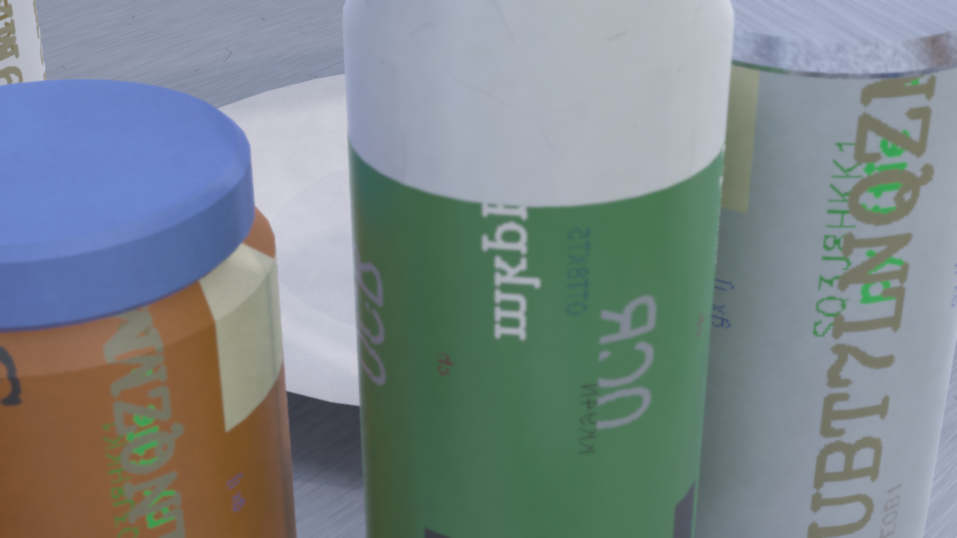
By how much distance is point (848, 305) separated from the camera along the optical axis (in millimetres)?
279

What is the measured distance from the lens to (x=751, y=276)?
11.00 inches

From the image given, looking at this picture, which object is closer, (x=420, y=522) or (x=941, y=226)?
(x=420, y=522)

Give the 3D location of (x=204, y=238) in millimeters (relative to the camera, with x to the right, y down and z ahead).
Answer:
(-44, -5, 248)

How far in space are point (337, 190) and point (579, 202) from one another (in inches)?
10.59

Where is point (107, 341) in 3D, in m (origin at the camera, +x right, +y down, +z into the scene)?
(-0.058, 0.011, 0.241)

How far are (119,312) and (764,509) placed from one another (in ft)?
0.43

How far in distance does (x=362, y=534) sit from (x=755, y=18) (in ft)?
0.47

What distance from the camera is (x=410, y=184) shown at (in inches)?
8.95

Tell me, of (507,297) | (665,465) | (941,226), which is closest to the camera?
(507,297)

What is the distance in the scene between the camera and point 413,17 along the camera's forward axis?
8.58 inches

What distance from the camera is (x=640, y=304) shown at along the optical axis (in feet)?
0.77

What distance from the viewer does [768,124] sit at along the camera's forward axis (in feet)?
0.87

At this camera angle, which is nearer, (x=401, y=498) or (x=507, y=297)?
(x=507, y=297)

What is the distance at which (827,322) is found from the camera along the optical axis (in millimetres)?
280

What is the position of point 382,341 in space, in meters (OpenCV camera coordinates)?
(-0.015, 0.012, 0.247)

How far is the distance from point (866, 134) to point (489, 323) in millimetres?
78

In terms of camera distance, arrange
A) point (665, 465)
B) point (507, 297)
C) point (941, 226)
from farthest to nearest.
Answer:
1. point (941, 226)
2. point (665, 465)
3. point (507, 297)

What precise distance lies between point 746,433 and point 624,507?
0.171 feet

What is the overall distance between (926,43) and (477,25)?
0.294 ft

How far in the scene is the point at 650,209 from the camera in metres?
0.23

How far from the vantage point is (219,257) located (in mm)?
253

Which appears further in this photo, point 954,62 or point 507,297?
point 954,62
